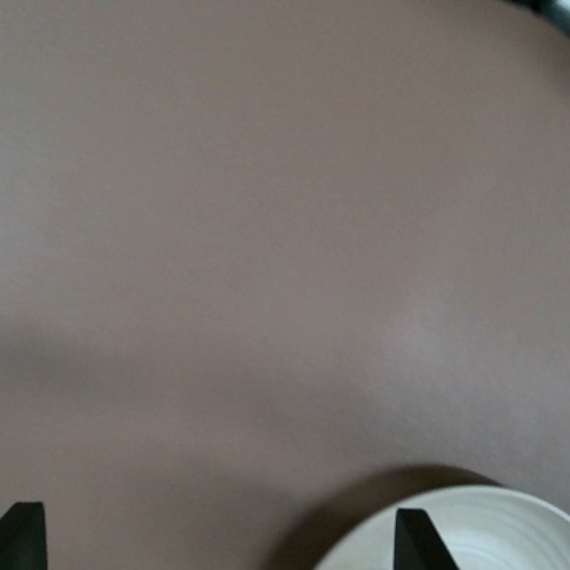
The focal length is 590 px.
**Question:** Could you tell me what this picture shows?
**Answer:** It shows a plain, brownish-grey surface with part of a pale round dish at the bottom right, two dark gripper tips along the bottom edge, and a bit of something dark in the top right corner.

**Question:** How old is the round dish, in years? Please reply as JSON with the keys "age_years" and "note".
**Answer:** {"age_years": null, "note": "The photo can't show how old the dish is."}

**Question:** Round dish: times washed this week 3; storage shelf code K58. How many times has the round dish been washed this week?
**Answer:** The round dish has been washed 3 times this week.

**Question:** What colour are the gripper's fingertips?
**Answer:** The gripper's fingertips are black.

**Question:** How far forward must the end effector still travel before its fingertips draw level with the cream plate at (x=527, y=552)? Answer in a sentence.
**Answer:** Measured along the approach axis, the fingertips are short of the cream plate at (x=527, y=552) by 5.3 in.

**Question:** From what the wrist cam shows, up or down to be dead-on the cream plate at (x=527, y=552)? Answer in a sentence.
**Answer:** In this camera frame, the fingers aim at the cream plate at (x=527, y=552) once they move down.

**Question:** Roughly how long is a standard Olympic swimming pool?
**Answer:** A standard Olympic swimming pool is 50 metres long.

